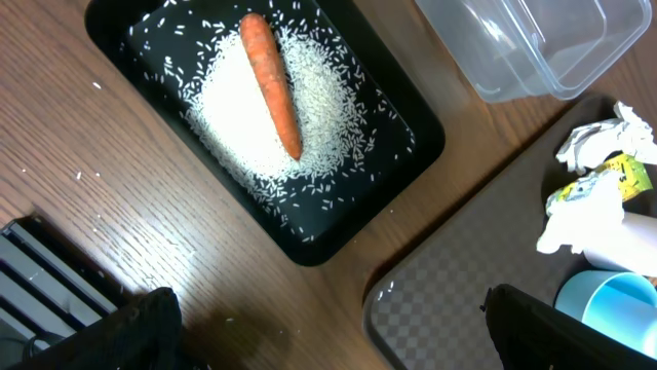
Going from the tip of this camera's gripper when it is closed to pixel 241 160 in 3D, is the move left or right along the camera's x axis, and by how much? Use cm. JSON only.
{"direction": "left", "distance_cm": 8.0}

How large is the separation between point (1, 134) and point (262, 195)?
0.21 m

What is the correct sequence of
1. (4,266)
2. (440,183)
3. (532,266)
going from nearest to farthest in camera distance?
(4,266) → (440,183) → (532,266)

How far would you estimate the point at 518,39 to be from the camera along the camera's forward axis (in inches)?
10.71

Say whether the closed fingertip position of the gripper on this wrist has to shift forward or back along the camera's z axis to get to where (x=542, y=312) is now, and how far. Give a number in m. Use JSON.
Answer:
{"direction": "back", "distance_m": 0.021}

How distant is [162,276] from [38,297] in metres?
0.09

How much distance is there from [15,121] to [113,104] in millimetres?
72

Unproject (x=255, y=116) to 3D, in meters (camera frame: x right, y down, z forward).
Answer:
(-0.069, -0.063, 0.304)

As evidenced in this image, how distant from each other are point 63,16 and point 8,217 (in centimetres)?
16.8

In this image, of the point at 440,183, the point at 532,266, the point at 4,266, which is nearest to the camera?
the point at 4,266

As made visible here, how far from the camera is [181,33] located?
0.937ft

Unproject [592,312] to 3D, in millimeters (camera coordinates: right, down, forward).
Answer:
(287, 139, 362)

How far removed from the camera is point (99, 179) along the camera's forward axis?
280mm

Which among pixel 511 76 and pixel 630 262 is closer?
pixel 511 76

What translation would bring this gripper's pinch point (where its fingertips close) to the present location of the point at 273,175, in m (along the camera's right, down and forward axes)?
(-0.053, -0.044, 0.216)

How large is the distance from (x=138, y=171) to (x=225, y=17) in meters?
0.15

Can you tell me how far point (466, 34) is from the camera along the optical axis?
31.9 cm

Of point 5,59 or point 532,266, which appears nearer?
point 5,59

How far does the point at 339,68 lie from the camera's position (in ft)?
1.05

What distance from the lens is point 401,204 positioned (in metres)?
0.35

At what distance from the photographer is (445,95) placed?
0.35 metres

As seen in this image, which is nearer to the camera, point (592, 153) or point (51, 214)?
point (51, 214)

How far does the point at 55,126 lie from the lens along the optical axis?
0.887 feet

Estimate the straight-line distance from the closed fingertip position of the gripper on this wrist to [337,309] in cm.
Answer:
25.9

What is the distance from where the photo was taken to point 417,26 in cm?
34.3

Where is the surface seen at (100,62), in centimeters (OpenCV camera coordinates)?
(-19.2, -10.3, 27.5)

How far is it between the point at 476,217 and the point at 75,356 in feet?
1.22
